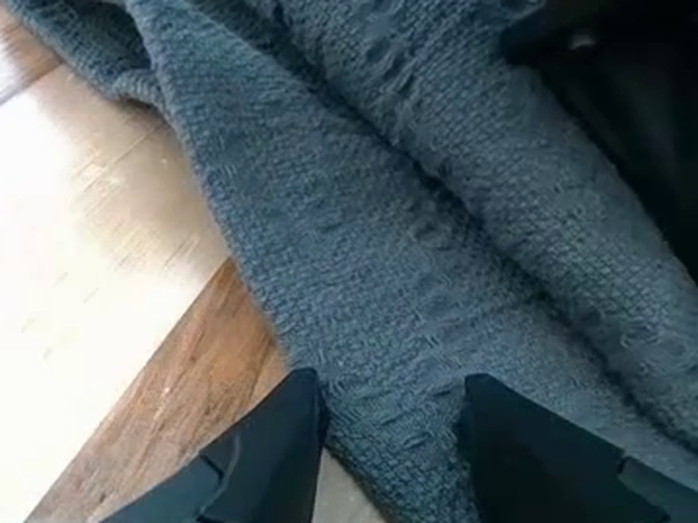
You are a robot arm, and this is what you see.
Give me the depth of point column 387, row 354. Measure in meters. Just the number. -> 0.108
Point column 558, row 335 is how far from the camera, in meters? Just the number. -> 0.114
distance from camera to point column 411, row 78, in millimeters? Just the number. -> 118
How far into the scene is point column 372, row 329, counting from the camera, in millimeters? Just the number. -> 110
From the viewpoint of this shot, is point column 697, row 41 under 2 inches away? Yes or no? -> no
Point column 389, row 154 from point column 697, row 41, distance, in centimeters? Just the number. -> 5.4
